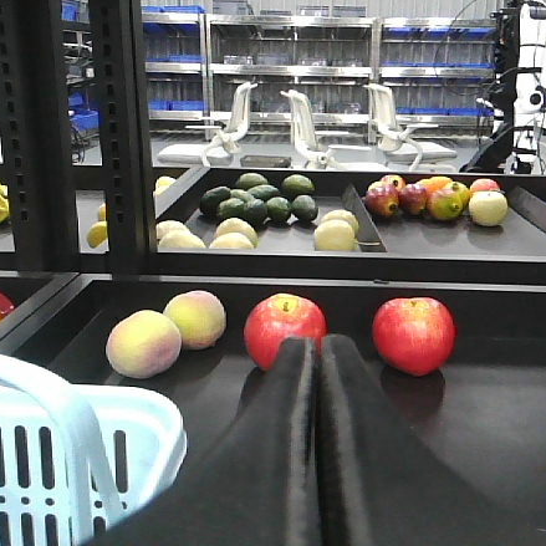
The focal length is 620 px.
**Looking through the wrist camera, do I go up or down to face the pale blue-white slotted plastic basket head-on?**
down

**How far does the TCP still need to travel forward to reach the level of the pale blue-white slotted plastic basket? [inches]**
about 8.8 inches

**Sideways adjustment for the pale blue-white slotted plastic basket? [inches]**
left: 7.0 inches

